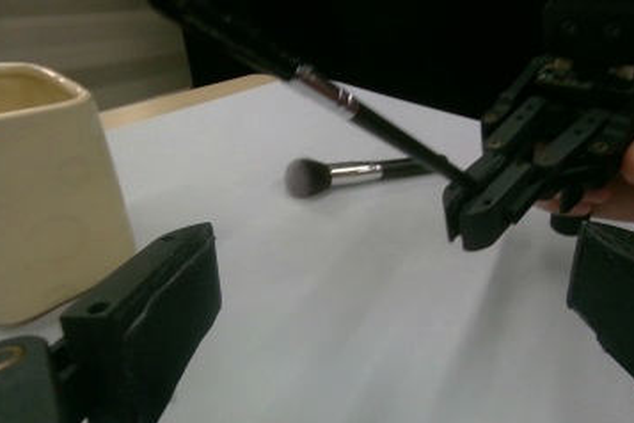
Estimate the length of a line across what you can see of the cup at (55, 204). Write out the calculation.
True size ≈ 12.3 cm
Endpoints: (55, 73), (55, 306)
Apparent size = 306 − 73 = 233 px
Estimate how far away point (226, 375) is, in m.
0.189
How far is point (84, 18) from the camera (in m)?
1.273
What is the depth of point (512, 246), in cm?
29.8
